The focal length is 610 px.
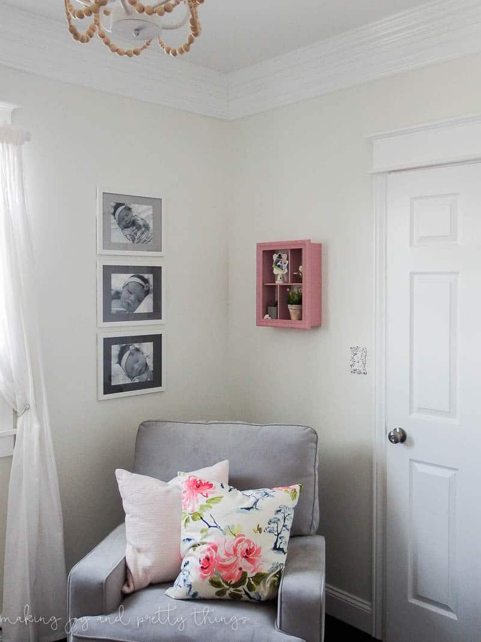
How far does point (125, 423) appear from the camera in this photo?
2.96 m

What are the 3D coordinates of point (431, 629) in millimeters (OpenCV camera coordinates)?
(786, 1266, 2512)

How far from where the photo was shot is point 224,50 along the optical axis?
114 inches

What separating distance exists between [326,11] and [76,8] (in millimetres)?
981

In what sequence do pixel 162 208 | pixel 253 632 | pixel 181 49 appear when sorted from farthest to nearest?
pixel 162 208, pixel 253 632, pixel 181 49

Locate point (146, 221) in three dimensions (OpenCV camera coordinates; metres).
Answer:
(-0.46, -0.48, 2.97)

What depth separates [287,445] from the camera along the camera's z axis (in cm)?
256

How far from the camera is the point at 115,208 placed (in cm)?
285

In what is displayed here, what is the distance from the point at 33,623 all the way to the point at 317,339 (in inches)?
67.4

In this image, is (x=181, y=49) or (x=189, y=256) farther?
(x=189, y=256)

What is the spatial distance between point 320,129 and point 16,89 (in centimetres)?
135

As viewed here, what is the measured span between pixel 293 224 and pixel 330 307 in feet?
1.54

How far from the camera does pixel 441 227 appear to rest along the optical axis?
8.00 ft

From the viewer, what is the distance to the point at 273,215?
3119 mm

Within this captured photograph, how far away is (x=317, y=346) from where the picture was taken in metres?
2.94

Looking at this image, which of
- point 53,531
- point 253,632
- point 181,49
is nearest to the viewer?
point 181,49

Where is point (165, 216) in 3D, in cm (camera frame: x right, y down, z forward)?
(-37, -52, 305)

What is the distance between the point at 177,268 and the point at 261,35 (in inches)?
45.7

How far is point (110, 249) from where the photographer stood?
2.84 m

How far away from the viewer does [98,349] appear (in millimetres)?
2826

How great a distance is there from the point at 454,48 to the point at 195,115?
4.38 feet

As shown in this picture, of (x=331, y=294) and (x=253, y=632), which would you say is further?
(x=331, y=294)

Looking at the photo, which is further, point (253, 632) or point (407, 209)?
point (407, 209)
